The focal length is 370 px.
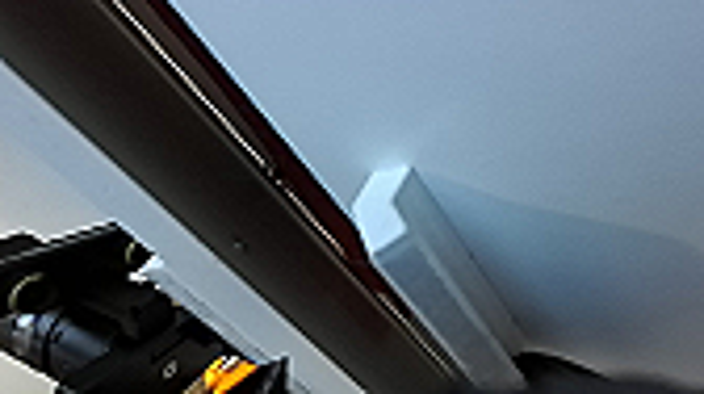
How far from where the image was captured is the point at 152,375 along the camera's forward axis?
191mm
